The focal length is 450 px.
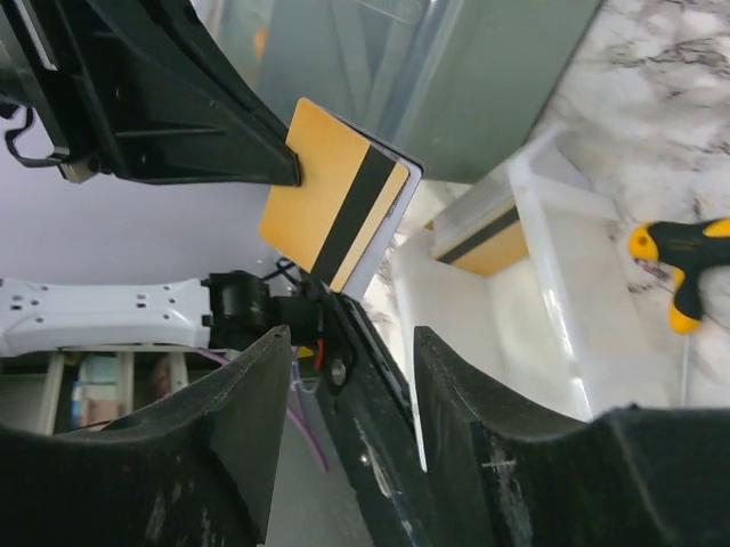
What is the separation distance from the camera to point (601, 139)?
0.268m

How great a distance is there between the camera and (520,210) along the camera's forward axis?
21.6 cm

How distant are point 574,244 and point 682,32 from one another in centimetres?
13.0

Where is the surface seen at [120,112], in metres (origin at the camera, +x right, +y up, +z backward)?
(-0.107, 0.071, -0.191)

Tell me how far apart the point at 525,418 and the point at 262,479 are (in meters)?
0.068

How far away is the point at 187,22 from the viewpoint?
18.9 centimetres

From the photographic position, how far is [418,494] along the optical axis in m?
0.384

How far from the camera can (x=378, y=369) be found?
0.455 metres

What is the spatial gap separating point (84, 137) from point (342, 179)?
0.382 feet

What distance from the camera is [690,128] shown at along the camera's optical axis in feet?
0.742

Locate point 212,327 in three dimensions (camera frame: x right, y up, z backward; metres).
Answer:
(-0.165, -0.054, -0.473)

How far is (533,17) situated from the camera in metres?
0.250

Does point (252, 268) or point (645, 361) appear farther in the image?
point (252, 268)

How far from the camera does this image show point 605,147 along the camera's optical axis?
266 millimetres

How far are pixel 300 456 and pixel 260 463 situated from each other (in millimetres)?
535

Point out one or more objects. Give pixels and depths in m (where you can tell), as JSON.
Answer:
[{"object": "small clear tray", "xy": [572, 319]}, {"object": "large translucent lidded box", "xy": [492, 80], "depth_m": 0.262}]

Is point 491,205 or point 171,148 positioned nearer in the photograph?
point 171,148

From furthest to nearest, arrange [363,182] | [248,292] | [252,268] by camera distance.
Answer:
[252,268], [248,292], [363,182]
